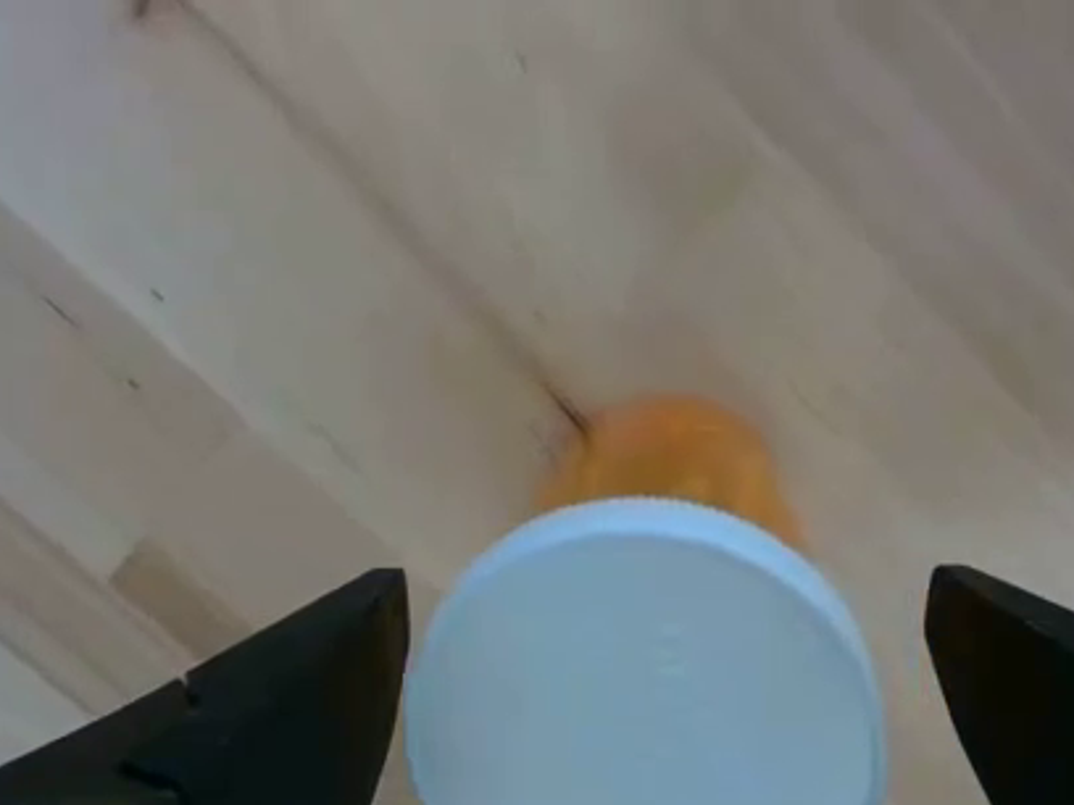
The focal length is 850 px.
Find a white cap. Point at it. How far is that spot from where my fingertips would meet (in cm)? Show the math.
Where the fingertips would meet: at (691, 612), depth ≈ 10.9 cm
White cap: at (646, 708), depth ≈ 8.5 cm
Ahead = object depth − fingertip depth = 8.5 − 10.9 = -2.4 cm
Right of the fingertips ≈ -0.7 cm
Down from the fingertips ≈ 0.5 cm
Straight-line distance = √(ahead² + right² + down²) = √((-2.4)² + (-0.7)² + 0.5²) = 2.5 cm
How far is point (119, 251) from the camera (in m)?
0.140
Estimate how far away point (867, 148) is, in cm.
12.2
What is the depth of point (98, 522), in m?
0.157
